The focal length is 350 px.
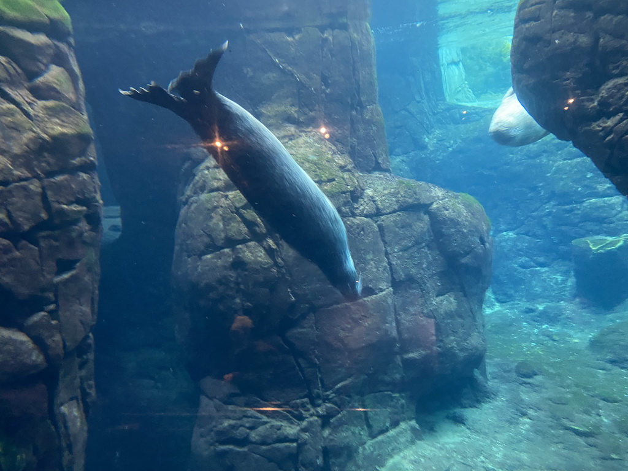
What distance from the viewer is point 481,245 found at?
8844mm

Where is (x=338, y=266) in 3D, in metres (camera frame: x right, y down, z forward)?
(0.24, 0.30, 3.43)

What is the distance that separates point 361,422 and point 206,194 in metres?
5.16

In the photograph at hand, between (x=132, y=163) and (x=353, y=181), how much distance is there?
5.30m

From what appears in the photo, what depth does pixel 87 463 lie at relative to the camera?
7.34 m

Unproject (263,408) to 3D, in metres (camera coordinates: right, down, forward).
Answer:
(-0.89, 3.04, 6.18)

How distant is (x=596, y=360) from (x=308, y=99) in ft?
33.7

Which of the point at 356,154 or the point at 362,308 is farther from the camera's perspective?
the point at 356,154

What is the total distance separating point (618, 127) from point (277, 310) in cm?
546

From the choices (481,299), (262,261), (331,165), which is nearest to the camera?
(262,261)

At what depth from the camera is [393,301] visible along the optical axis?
7465 millimetres

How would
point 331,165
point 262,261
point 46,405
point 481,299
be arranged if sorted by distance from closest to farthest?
point 46,405 → point 262,261 → point 331,165 → point 481,299

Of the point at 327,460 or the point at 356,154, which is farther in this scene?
the point at 356,154

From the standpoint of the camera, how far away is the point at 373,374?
6.85m

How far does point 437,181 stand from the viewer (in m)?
21.3

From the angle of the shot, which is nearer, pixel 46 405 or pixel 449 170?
pixel 46 405

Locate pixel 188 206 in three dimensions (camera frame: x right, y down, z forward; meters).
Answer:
(-2.49, -0.58, 6.97)

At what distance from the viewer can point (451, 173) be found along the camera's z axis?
69.4 ft

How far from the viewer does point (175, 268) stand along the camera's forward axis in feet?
23.0

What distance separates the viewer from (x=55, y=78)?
16.4 feet

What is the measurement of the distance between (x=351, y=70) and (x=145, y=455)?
1026cm

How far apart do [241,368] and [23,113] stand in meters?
4.92

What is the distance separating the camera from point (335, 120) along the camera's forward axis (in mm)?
8875
